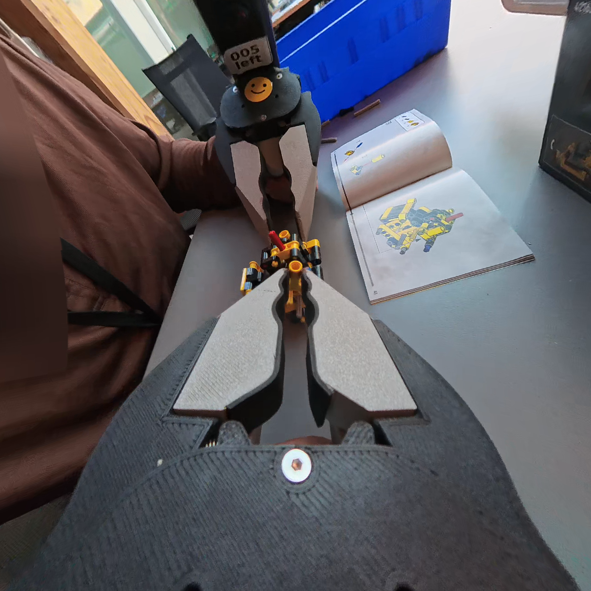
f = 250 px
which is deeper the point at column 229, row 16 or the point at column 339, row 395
the point at column 229, row 16
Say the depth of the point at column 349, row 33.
about 33.2 centimeters
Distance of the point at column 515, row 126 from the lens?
about 21.9 centimeters
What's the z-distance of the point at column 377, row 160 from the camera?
about 24.5 centimeters
